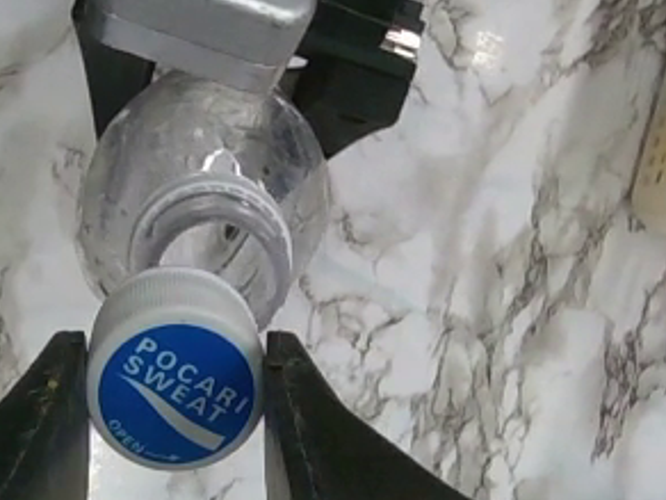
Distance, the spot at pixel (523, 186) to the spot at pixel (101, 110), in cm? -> Roughly 26.9 centimeters.
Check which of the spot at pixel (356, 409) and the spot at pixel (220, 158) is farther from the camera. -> The spot at pixel (356, 409).
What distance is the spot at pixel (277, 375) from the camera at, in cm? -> Roughly 12.5 centimeters.
